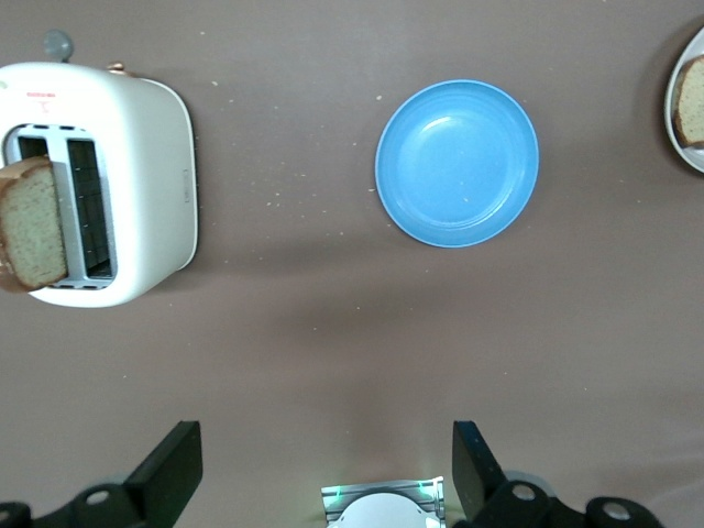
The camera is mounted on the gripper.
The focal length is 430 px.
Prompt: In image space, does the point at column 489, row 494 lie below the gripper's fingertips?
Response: Yes

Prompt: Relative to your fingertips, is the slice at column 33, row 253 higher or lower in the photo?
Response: Higher

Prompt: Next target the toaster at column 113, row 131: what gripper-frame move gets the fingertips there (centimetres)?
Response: Left 19.9 centimetres, then up 16.3 centimetres, then forward 21.7 centimetres

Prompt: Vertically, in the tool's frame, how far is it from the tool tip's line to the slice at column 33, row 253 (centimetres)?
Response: Up 5.8 centimetres

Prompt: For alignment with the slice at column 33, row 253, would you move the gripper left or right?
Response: Left

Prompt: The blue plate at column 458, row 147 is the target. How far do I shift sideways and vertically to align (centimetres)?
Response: Right 13.6 centimetres, then up 17.9 centimetres

